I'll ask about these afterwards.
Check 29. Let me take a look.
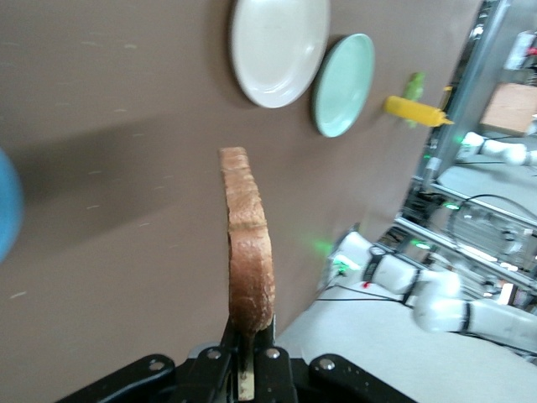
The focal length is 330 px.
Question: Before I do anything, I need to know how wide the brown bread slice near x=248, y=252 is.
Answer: 1.7 centimetres.

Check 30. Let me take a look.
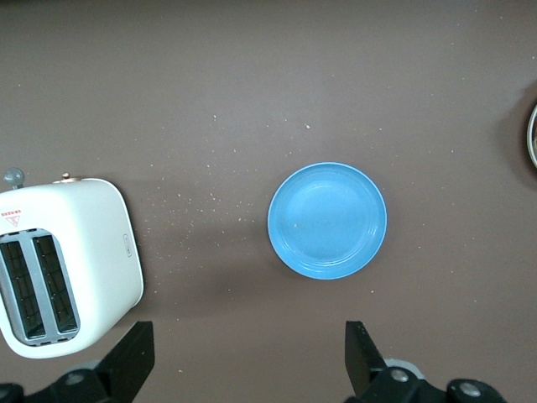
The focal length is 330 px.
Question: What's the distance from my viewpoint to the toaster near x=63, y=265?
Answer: 39.7 centimetres.

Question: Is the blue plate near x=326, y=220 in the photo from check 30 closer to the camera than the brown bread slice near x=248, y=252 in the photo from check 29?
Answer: No.

